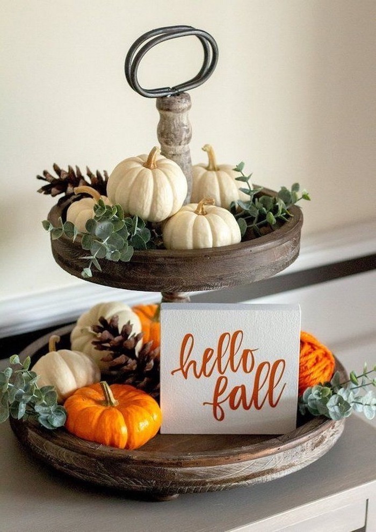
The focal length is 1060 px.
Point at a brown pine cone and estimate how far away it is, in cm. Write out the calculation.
Location: (127, 356)
Endpoints: (99, 318), (158, 397)
Size in the image = √((158 − 99)² + (397 − 318)²) = 99 px
True size ≈ 10.5 cm
Distance from the camera = focal length × true size ÷ size in the image = 1060 × 10.5 ÷ 99 = 112.4 cm
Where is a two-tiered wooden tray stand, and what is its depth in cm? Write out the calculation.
Location: (175, 284)
Endpoints: (178, 494), (185, 26)
Size in the image = √((185 − 178)² + (494 − 26)²) = 468 px
True size ≈ 46.1 cm
Distance from the camera = focal length × true size ÷ size in the image = 1060 × 46.1 ÷ 468 = 104.4 cm
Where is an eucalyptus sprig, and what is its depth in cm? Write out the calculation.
Location: (105, 235)
Endpoints: (44, 228), (150, 235)
Size in the image = √((150 − 44)² + (235 − 228)²) = 106 px
True size ≈ 10.3 cm
Distance from the camera = focal length × true size ÷ size in the image = 1060 × 10.3 ÷ 106 = 103.0 cm
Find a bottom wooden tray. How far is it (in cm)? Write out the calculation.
Location: (179, 454)
Endpoints: (18, 438), (319, 457)
Size in the image = √((319 − 18)² + (457 − 438)²) = 302 px
True size ≈ 29.7 cm
Distance from the camera = focal length × true size ÷ size in the image = 1060 × 29.7 ÷ 302 = 104.2 cm
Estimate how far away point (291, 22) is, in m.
1.419
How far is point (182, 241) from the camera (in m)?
1.046
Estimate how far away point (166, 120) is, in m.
1.093
